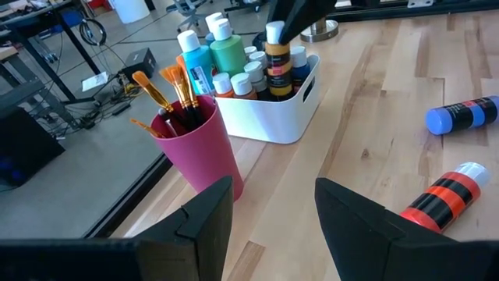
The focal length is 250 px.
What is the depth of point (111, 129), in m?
2.212
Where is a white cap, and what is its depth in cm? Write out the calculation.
Pixel: (188, 37)
Endpoints: (185, 31), (192, 50)
Size in the image = √((192 - 185)² + (50 - 31)²) = 20 px
Actual size ≈ 2.6 cm
Depth = focal length × actual size / size in the image = 250 × 2.6 / 20 = 32.5 cm
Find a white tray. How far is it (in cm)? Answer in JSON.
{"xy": [267, 121], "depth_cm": 33.6}
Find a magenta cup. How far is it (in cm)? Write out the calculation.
Pixel: (198, 151)
Endpoints: (176, 167), (229, 142)
Size in the image = √((229 - 176)² + (167 - 142)²) = 59 px
Actual size ≈ 6.3 cm
Depth = focal length × actual size / size in the image = 250 × 6.3 / 59 = 26.7 cm
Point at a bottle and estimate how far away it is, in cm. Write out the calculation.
Pixel: (228, 49)
Endpoints: (212, 52), (242, 42)
Size in the image = √((242 - 212)² + (52 - 42)²) = 32 px
Actual size ≈ 4.3 cm
Depth = focal length × actual size / size in the image = 250 × 4.3 / 32 = 33.6 cm
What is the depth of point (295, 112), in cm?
32.5
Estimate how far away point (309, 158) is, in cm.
30.9
